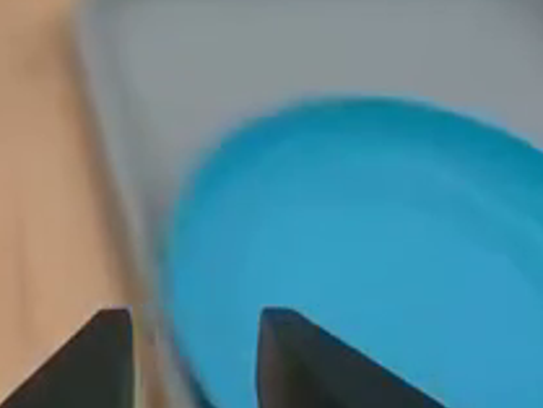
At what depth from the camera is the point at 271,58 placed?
21.40 inches

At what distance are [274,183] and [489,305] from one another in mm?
122

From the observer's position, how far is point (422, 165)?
491 millimetres

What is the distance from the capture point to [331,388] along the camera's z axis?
8.4cm

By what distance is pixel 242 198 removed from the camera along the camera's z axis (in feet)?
1.441

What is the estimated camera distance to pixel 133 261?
0.412 metres

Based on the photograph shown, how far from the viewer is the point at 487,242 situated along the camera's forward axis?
0.474 metres

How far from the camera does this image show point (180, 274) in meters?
0.391

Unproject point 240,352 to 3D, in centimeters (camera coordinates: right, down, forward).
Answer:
(-1.6, 6.7, 39.0)

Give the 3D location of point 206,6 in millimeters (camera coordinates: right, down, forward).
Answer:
(-45, -132, 565)

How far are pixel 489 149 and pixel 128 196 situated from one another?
0.666 feet

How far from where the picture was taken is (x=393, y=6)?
0.610 m

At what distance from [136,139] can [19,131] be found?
0.216 ft

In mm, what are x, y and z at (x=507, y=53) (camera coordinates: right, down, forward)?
(154, -101, 602)

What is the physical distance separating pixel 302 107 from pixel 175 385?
177 millimetres

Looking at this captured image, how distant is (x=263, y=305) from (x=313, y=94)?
0.166 metres

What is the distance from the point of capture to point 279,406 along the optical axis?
0.096 meters

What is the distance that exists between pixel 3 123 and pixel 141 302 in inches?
5.45
